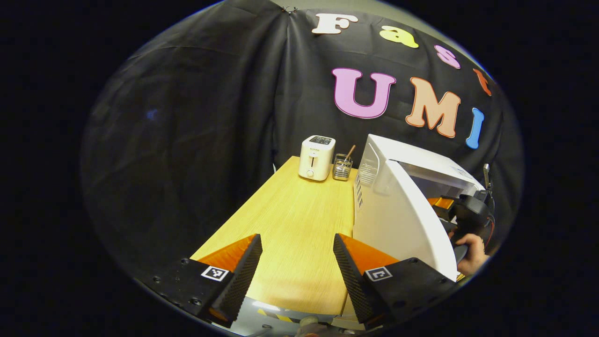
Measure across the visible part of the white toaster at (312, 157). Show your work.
Real size ≈ 12.3 cm
Opposite edges: (300, 155), (331, 160)
Size in the image = √((331 − 300)² + (160 − 155)²) = 31 px
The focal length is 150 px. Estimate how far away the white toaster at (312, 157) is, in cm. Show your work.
Depth = focal length × real size ÷ size in the image = 150 × 12.3 ÷ 31 = 59.5 cm
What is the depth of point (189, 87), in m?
0.288
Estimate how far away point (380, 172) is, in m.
0.287
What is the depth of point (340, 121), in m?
0.713
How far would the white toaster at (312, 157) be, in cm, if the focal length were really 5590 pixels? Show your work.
Depth = focal length × real size ÷ size in the image = 5590 × 12.3 ÷ 31 = 2218.0 cm
